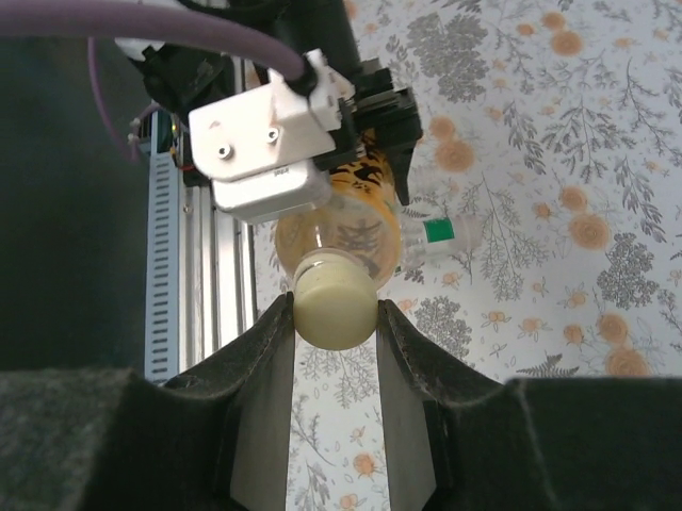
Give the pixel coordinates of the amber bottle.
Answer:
(348, 229)

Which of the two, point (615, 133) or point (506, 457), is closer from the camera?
point (506, 457)

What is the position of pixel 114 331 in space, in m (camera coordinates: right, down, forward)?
(-0.268, 0.091, 0.489)

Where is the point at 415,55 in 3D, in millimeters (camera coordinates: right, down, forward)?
(97, -267, 562)

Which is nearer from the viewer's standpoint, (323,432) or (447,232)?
(323,432)

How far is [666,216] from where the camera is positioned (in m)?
0.456

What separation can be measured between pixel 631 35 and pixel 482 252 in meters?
0.359

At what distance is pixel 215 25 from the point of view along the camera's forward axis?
95 mm

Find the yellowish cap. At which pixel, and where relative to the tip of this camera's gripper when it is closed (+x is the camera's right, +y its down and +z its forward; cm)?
(335, 303), offset (-0.1, -0.3, -1.2)

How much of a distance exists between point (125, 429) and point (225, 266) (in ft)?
1.578

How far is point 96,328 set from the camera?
49.3cm

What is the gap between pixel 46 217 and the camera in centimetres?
55.0

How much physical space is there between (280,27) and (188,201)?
0.371m

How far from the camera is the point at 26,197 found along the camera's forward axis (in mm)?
564

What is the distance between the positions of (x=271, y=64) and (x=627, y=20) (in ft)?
2.082

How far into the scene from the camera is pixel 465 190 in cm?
49.3

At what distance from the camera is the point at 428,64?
55.5cm

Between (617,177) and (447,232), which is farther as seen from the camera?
(617,177)

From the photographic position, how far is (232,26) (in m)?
0.098
